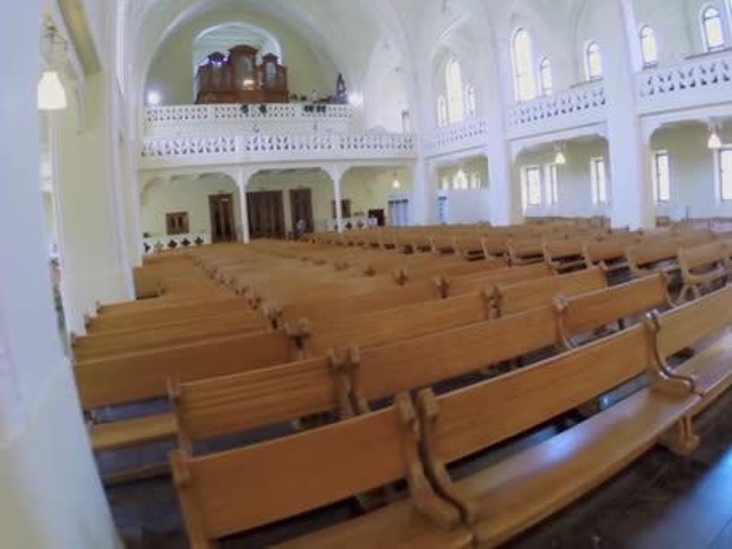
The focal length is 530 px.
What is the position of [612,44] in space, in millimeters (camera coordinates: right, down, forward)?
(5688, -5316, 12057)

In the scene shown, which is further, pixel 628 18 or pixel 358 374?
pixel 628 18

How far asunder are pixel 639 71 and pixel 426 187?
9459mm

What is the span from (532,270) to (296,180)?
21.7 meters

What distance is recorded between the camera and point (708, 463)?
9.05 feet

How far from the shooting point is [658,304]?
449cm

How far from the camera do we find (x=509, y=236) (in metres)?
10.2

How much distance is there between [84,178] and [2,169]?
225 inches

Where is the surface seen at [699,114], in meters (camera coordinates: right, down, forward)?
(6.94, -3.33, 10.86)

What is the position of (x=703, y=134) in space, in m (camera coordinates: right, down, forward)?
(9.48, -3.94, 14.62)

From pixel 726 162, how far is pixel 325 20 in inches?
727

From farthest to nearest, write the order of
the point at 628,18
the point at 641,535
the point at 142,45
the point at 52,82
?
the point at 142,45 → the point at 628,18 → the point at 52,82 → the point at 641,535

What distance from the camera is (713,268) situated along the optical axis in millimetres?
8106

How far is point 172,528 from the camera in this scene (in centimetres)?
259

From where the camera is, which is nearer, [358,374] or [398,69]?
[358,374]

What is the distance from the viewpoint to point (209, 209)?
81.7 feet

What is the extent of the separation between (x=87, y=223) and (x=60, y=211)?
0.35m

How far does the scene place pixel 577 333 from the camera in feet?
12.2

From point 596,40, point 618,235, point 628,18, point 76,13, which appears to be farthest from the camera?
point 596,40

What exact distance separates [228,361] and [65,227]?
4.81 metres

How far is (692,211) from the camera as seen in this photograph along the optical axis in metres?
15.3

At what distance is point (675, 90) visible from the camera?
36.6 feet
